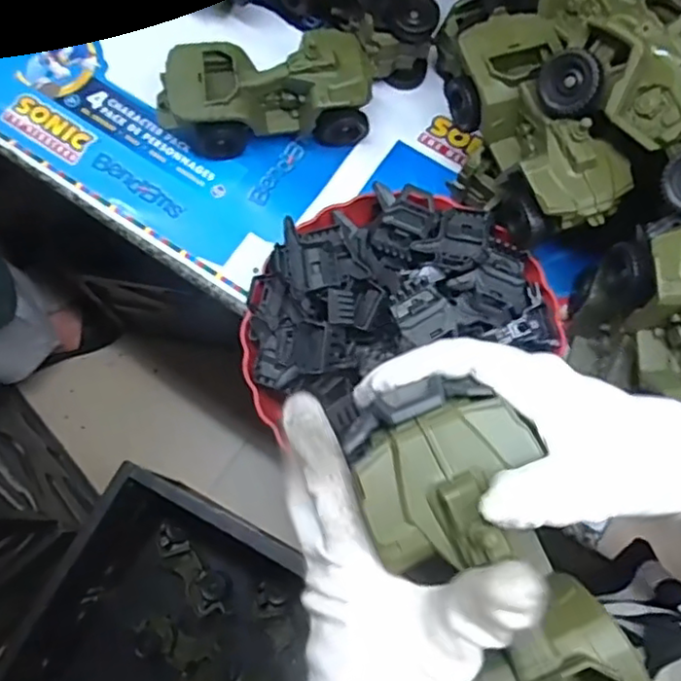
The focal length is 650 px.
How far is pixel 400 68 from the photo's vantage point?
61.1 centimetres

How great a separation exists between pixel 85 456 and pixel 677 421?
1144 mm

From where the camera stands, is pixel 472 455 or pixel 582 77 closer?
pixel 472 455

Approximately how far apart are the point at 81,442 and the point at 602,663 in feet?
3.73

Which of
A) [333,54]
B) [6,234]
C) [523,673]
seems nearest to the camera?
[523,673]

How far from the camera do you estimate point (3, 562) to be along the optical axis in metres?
0.84

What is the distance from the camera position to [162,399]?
4.199 ft

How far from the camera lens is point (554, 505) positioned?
0.26 metres

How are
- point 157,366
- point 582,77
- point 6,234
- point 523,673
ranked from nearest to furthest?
1. point 523,673
2. point 582,77
3. point 6,234
4. point 157,366

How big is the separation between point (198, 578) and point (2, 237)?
0.68 m

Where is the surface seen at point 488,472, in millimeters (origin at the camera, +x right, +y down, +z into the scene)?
(61, 55, 271)

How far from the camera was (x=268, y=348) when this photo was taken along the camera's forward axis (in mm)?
511

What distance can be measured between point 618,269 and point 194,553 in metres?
0.87

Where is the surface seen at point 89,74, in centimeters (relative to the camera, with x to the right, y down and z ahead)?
(-24.3, -25.8, 63.5)

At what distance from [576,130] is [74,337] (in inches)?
40.90

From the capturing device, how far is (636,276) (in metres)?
0.45

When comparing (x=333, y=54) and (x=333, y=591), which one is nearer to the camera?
(x=333, y=591)

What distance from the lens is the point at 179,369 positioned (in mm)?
1274

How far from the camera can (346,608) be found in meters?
0.27

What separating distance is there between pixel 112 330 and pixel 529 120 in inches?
37.99

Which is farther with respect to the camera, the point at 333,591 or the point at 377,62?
the point at 377,62

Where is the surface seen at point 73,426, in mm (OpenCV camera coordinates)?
(-504, 162, 1233)

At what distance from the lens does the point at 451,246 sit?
529mm
